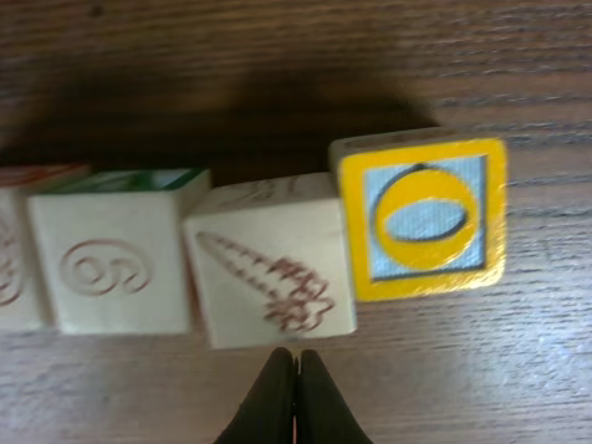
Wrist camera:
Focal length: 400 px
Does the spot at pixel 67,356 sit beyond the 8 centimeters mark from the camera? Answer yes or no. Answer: Yes.
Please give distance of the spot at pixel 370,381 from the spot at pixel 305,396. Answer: 6 centimeters.
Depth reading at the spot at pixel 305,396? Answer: 7 centimeters.
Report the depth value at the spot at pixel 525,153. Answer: 10 centimeters.
